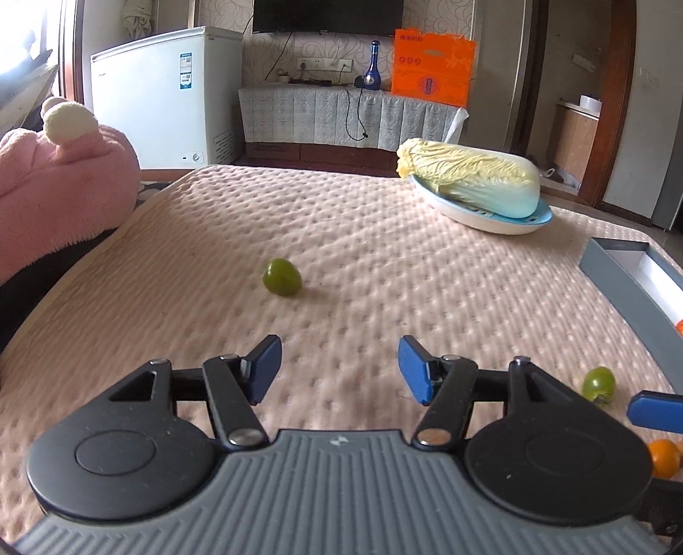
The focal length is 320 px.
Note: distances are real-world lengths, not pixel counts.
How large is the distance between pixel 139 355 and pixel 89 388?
4.5 cm

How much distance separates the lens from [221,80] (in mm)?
1438

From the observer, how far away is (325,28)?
1.536 metres

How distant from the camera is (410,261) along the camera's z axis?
11.52 inches

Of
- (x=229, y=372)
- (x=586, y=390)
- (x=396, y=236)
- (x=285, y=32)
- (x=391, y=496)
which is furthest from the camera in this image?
(x=285, y=32)

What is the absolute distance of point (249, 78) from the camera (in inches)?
70.65

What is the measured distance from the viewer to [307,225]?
336mm

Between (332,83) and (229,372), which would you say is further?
(332,83)

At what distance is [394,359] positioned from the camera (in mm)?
199

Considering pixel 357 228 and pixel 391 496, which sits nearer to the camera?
pixel 391 496

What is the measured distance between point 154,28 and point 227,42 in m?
0.855

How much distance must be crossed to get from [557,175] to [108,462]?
3.412 metres

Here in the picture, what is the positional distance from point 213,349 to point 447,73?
1660 millimetres

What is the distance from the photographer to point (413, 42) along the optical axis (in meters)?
1.264

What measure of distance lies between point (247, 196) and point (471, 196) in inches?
11.17

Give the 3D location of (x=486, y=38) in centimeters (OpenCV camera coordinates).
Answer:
(92.4, -144.9, 147.1)

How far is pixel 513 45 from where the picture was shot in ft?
4.782

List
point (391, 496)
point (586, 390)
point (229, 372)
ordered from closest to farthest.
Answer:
point (391, 496)
point (229, 372)
point (586, 390)

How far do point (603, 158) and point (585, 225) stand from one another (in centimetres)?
233.7

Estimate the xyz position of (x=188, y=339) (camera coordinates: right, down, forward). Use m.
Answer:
(-0.102, 0.048, 0.193)

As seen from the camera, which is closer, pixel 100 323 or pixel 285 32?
pixel 100 323

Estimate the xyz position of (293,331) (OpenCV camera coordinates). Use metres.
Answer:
(-0.032, 0.043, 0.211)

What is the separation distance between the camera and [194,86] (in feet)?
4.197
